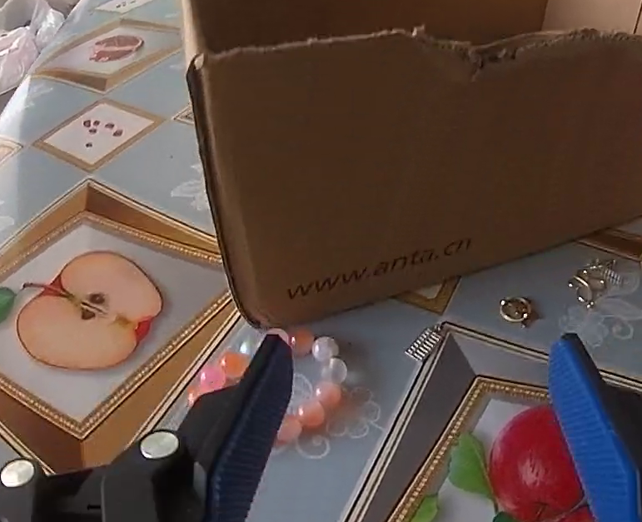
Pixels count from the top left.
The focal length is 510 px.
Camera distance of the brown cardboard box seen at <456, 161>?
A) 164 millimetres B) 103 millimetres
A
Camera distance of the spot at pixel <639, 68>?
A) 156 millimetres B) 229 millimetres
A
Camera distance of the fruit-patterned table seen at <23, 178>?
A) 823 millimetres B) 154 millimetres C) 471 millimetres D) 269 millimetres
D
